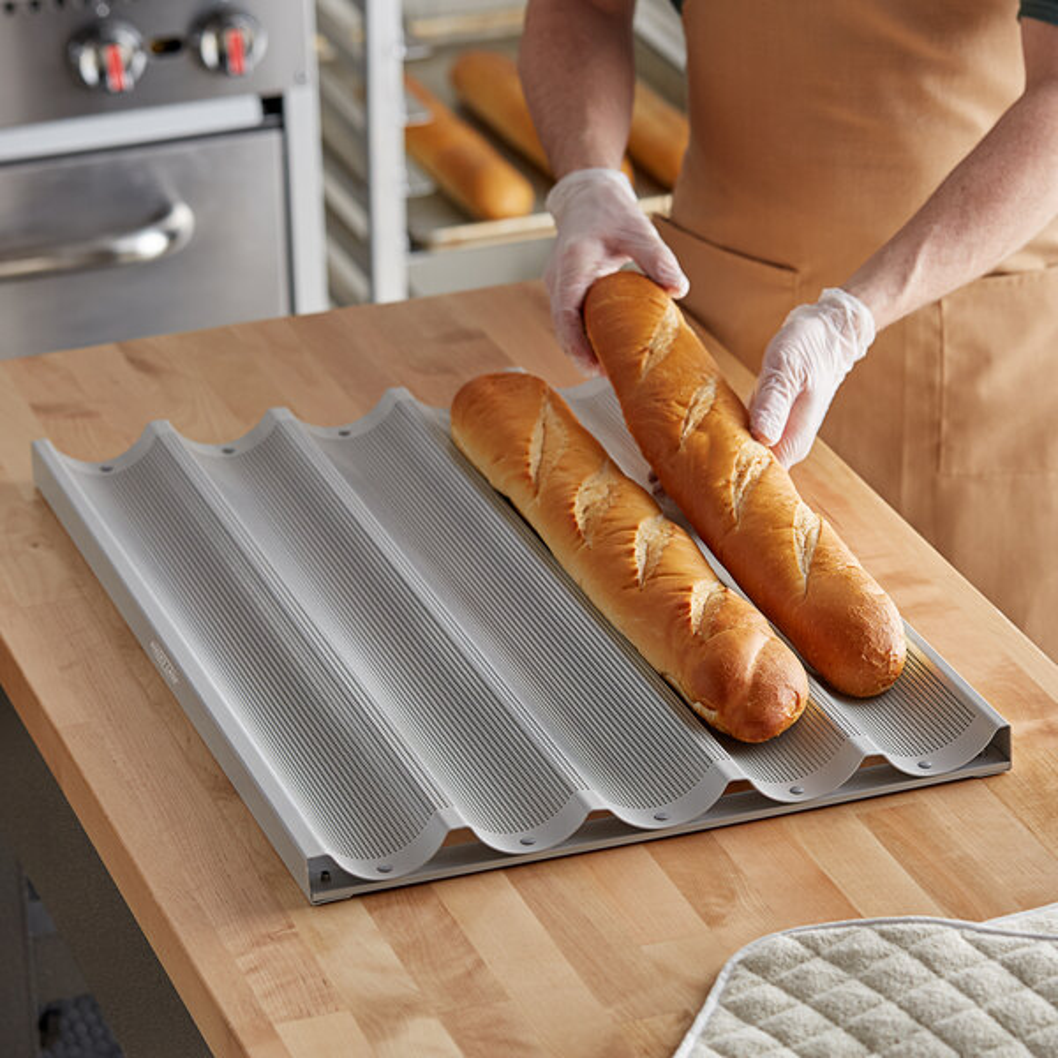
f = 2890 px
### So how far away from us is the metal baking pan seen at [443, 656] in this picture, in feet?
Roughly 6.3 ft.

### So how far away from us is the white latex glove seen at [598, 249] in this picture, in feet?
Roughly 7.3 ft.

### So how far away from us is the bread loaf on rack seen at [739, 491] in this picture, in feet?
Roughly 6.6 ft.

